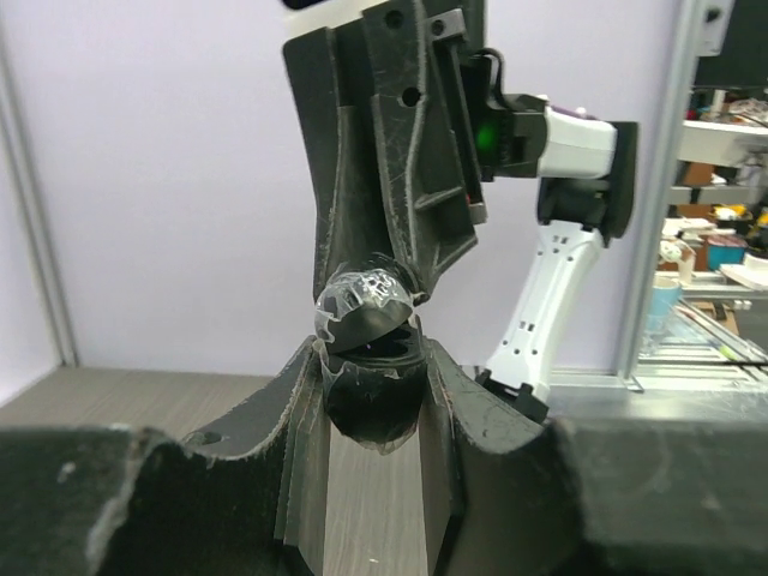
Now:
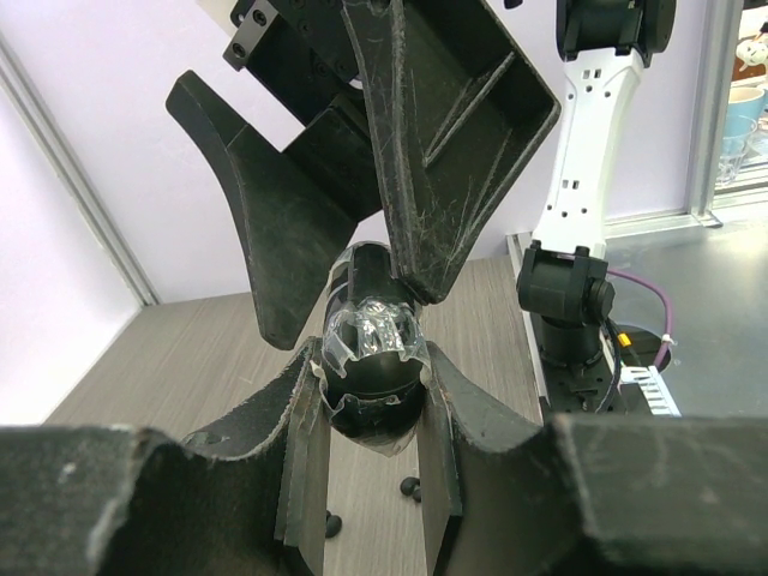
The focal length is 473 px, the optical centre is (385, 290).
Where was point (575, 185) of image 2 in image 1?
[530, 327]
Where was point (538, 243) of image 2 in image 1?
[488, 372]
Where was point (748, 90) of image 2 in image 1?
[666, 280]
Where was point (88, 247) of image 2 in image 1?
[22, 291]
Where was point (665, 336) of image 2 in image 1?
hidden
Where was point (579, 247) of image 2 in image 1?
[524, 384]
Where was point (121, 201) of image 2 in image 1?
[77, 252]
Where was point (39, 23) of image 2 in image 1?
[57, 78]
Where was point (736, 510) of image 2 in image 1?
on the gripper
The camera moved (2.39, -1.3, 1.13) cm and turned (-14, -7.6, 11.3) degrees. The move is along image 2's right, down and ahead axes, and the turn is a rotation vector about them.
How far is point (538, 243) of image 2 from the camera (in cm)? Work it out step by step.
In image 1: (488, 372)
Lens distortion: small
With the camera's turn undone = (488, 372) rotated by (14, 7.6, -11.3) degrees = (558, 228)
Parallax in x = 558 − 538 = 20 px
Pixels from centre = 558 − 385 = 173 px
Depth = (focal length × move right − pixels from centre × move ahead) ÷ parallax = (473 × 2.39 − 173 × 1.13) ÷ 20 = (1130.47 − 195.49) ÷ 20 = 934.98 ÷ 20 = 46.7 cm
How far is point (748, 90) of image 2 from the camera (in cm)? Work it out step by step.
In image 1: (666, 280)
Lens distortion: small
With the camera's turn undone = (666, 280) rotated by (14, 7.6, -11.3) degrees = (756, 83)
Parallax in x = 756 − 748 = 8 px, too small to triangulate
Depth ≈ 83.8 cm
